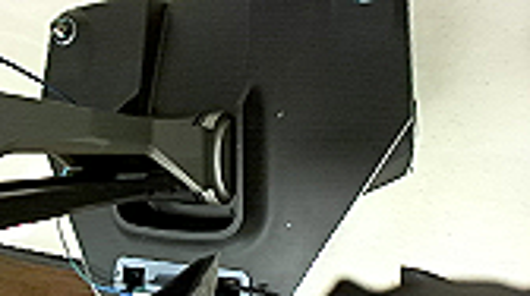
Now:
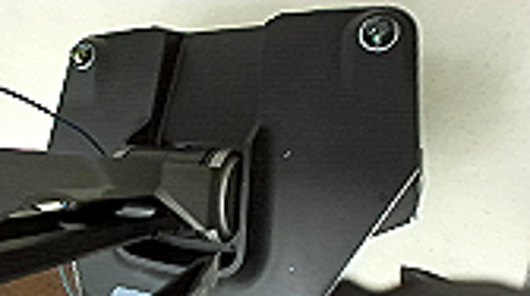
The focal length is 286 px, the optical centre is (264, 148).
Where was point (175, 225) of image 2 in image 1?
[170, 184]
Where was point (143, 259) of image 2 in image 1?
[145, 228]
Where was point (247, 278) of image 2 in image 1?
[248, 235]
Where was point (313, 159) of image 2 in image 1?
[306, 117]
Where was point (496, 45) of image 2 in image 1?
out of view
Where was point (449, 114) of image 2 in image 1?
[442, 71]
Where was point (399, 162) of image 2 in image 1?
[392, 114]
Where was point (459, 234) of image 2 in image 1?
[454, 189]
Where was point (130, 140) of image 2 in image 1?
[121, 110]
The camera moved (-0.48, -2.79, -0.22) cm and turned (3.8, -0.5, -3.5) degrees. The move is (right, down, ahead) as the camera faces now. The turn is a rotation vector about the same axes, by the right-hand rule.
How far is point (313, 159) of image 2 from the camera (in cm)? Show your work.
In image 1: (306, 117)
Lens distortion: small
Corrected for the turn = (306, 117) rotated by (-3.8, 0.5, 3.5) degrees = (310, 139)
Parallax in y = 139 − 159 = -20 px
Pixels from centre = 139 − 148 = -9 px
Depth = (focal length × move down − pixels from centre × move ahead) / parallax = (286 × (-2.79) − (-9) × (-0.22)) / (-20) = (-797.94 − 1.98) / (-20) = -799.92 / (-20) = 40.0 cm
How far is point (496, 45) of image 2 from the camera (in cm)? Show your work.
In image 1: out of view, so can't triangulate
Depth ≈ 59.4 cm
